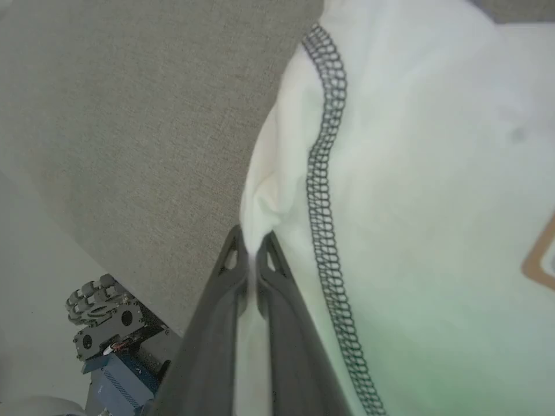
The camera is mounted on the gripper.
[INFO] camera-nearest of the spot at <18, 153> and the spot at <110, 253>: The spot at <110, 253>.
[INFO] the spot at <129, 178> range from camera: 0.204 m.
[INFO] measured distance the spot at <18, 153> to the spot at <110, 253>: 0.186 m.
